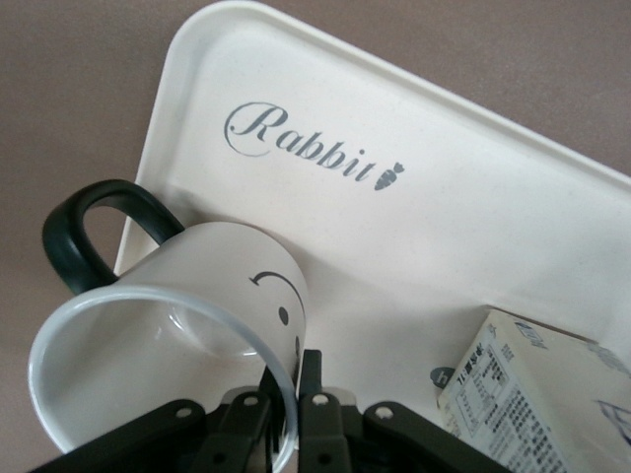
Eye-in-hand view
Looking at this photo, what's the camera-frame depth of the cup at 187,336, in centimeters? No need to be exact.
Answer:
Approx. 21 centimeters
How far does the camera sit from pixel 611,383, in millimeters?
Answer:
Approx. 170 millimeters
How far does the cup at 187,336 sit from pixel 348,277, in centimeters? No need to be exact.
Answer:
Approx. 10 centimeters
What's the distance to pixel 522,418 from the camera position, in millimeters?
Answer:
Approx. 159 millimeters
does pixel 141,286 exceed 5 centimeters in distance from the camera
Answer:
Yes
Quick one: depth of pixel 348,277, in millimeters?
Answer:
Approx. 206 millimeters
